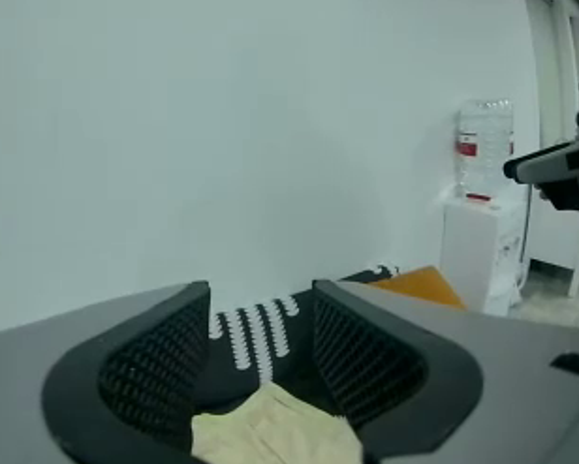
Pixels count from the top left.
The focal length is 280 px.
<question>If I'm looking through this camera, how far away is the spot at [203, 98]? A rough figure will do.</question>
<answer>approx. 75 cm</answer>
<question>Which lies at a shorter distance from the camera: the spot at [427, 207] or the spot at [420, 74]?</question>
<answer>the spot at [420, 74]</answer>
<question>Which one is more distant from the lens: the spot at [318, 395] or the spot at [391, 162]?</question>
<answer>the spot at [391, 162]</answer>
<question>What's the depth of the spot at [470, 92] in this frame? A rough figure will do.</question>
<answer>approx. 125 cm</answer>
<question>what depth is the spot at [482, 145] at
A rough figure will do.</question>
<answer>approx. 114 cm</answer>
